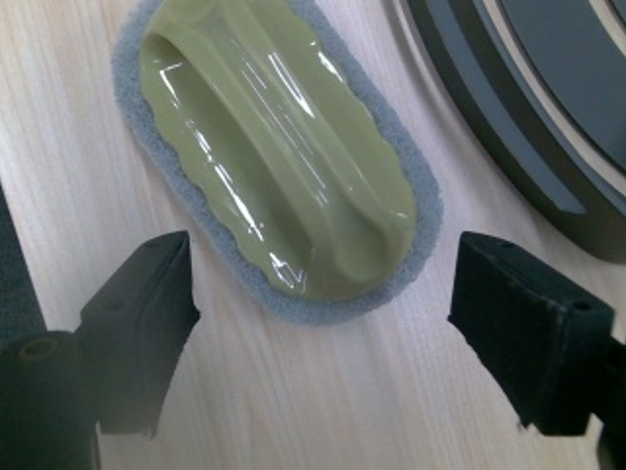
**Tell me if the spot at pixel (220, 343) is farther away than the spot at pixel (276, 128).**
yes

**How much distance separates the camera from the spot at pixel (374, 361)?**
0.175m

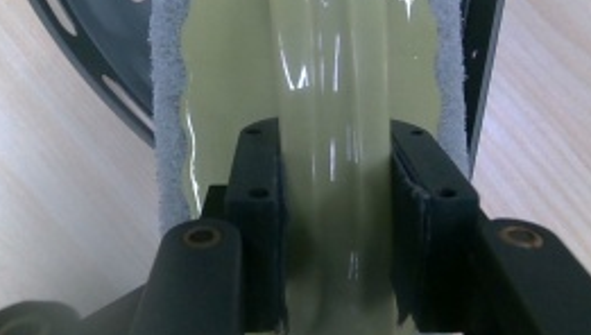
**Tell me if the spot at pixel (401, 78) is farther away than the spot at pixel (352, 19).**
yes

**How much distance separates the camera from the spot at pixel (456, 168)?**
0.084m

